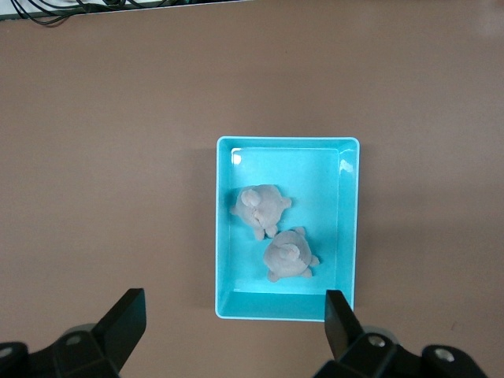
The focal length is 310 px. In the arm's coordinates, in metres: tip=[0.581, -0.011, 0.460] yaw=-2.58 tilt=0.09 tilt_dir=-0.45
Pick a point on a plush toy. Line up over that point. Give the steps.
Plush toy: at (260, 206)
Spot straight below the gripper: (259, 222)
Offset right in the image ~ 0.003 m
Offset up in the image ~ 0.030 m
Image right, in the arm's axes = (cos(yaw), sin(yaw)) = (cos(-2.58), sin(-2.58)) = (-0.846, -0.533)
Image up, in the arm's axes = (-sin(yaw), cos(yaw)) = (0.533, -0.846)
Move = offset right * image right + offset up * image up = 0.003 * (-0.846, -0.533) + 0.030 * (0.533, -0.846) = (0.013, -0.027) m
New position = tip + move = (0.581, -0.011) + (0.013, -0.027) = (0.594, -0.038) m
Length of the move = sqrt(0.013**2 + (-0.027)**2) = 0.030 m
Lined up before moving (within 0.02 m)? 0.030 >= 0.02, so no
